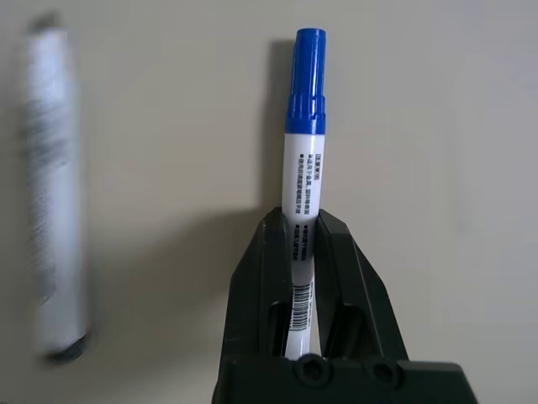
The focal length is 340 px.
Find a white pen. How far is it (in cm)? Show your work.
Position in the image: (305, 119)
Edges: (283, 192), (320, 194)
Apparent size = sqrt((320 - 283)^2 + (194 - 192)^2) = 37 px
Actual size: about 1.3 cm
Distance = focal length * actual size / apparent size = 340 * 1.3 / 37 = 11.9 cm
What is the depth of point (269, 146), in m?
0.120
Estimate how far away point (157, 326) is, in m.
0.135
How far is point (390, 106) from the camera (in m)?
0.119
